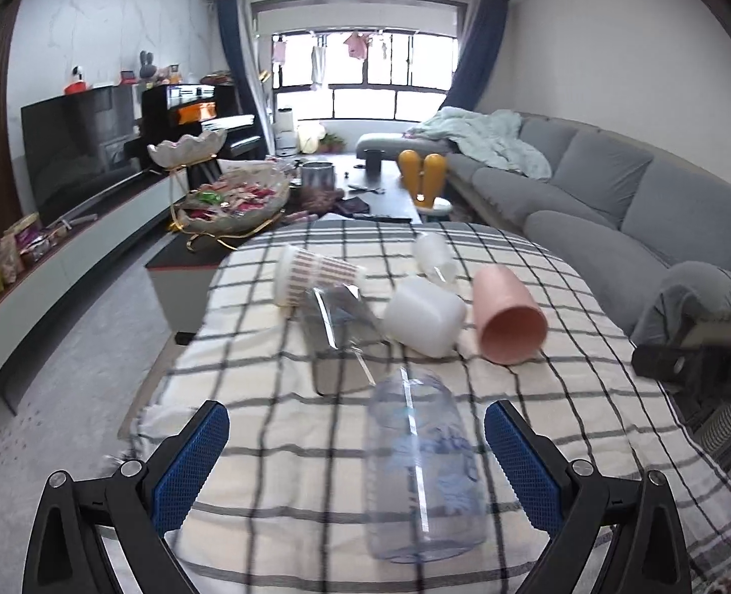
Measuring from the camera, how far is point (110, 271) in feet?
4.538

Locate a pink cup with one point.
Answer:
[509,316]

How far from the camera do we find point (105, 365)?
84.6 centimetres

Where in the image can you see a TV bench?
[58,255]

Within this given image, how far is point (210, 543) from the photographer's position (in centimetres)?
13.8

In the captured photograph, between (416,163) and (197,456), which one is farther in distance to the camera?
(416,163)

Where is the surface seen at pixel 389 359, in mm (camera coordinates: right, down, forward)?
(24, 60, 295)

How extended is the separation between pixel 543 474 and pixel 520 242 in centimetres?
56.2

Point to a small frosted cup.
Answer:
(434, 255)

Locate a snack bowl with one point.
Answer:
(234, 200)

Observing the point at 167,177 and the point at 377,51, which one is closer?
the point at 167,177

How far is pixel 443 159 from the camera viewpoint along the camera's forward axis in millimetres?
1249

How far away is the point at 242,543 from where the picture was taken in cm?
14.2

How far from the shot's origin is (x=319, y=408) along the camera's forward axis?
0.798ft

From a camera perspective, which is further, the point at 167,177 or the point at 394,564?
the point at 167,177

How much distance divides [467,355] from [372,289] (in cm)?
15.0

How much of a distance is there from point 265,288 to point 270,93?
183.38 inches

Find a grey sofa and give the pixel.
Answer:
(613, 190)

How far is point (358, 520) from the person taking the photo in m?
0.167

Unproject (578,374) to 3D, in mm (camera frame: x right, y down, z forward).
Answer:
(236, 81, 276)

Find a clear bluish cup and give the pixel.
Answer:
[424,470]

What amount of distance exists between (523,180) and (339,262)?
154.4 cm

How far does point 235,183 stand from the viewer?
782 mm
